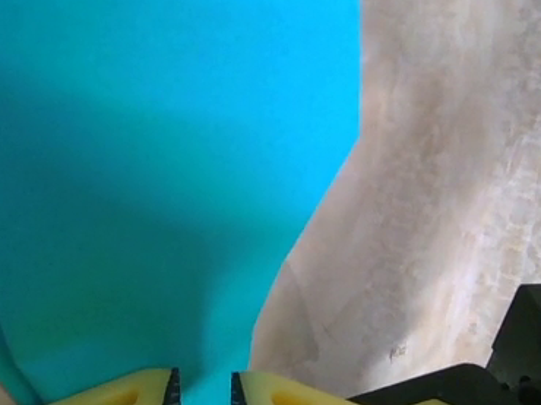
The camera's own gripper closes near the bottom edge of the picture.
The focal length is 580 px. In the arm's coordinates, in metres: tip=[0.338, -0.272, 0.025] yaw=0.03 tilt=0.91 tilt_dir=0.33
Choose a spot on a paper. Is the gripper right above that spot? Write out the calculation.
Paper: at (107, 97)
Going straight down, the gripper lands at: (194, 392)
Gap right in the picture ≈ -0.017 m
Gap up in the picture ≈ 0.049 m
Picture right, in the arm's axes = (cos(yaw), sin(yaw)) = (cos(0.03), sin(0.03)) = (1.000, 0.030)
Picture up, in the arm's axes = (-sin(yaw), cos(yaw)) = (-0.030, 1.000)
Move = gap right * picture right + gap up * picture up = -0.017 * (1.000, 0.030) + 0.049 * (-0.030, 1.000) = (-0.018, 0.048) m
Target = tip + move = (0.338, -0.272) + (-0.018, 0.048) = (0.320, -0.224) m
Length of the move = sqrt((-0.018)^2 + 0.048^2) = 0.051 m
Lined up (within 0.02 m)? 0.051 >= 0.02, so no
